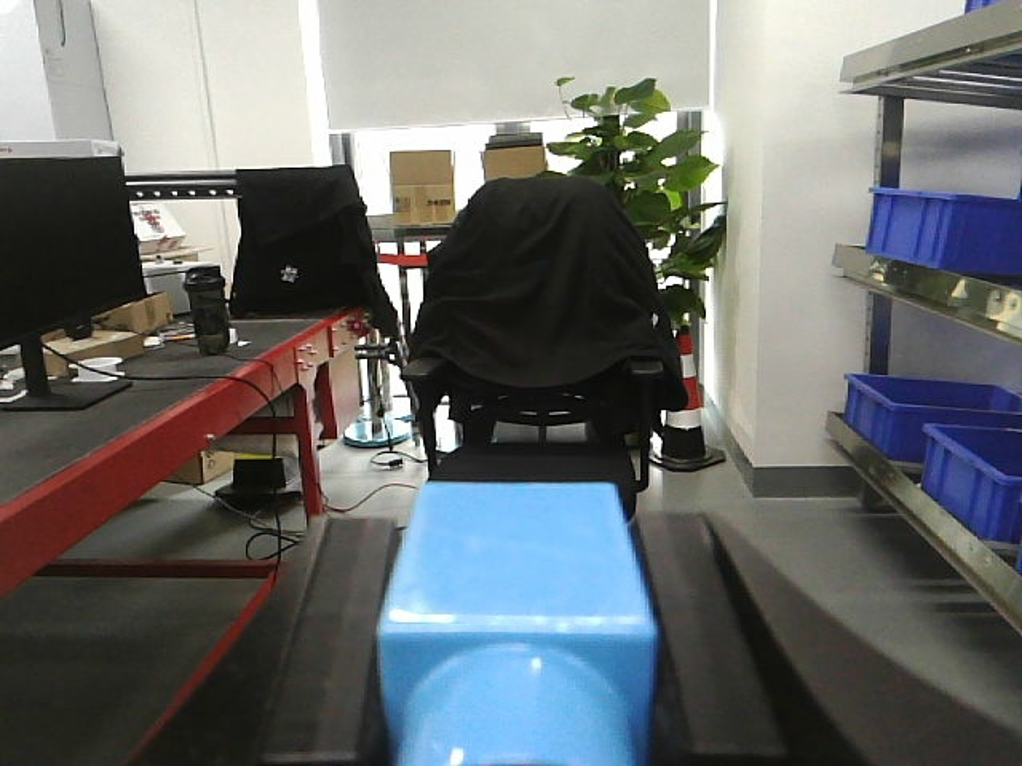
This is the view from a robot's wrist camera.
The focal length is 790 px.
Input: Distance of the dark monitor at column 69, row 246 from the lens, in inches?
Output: The camera is 59.2 inches from the dark monitor at column 69, row 246.
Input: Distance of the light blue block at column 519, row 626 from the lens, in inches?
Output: The camera is 3.1 inches from the light blue block at column 519, row 626.
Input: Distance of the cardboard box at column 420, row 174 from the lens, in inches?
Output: The camera is 110.9 inches from the cardboard box at column 420, row 174.
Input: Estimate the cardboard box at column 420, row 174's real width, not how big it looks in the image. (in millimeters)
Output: 215 millimeters
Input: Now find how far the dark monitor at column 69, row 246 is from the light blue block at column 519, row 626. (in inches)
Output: I get 65.4 inches.
